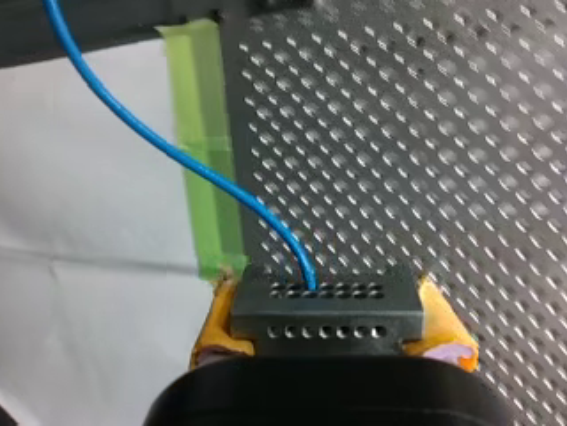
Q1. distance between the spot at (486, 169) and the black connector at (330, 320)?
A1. My estimate is 28.8 cm.

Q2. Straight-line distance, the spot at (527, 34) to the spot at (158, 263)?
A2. approx 35.9 cm

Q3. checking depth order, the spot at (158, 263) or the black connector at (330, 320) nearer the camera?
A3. The closer one is the black connector at (330, 320).

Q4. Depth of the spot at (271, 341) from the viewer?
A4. I'd say 10.9 cm.

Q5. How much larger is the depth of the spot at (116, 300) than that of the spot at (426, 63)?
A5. Close to 18.7 cm.

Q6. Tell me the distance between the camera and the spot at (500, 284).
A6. 37.3 cm.

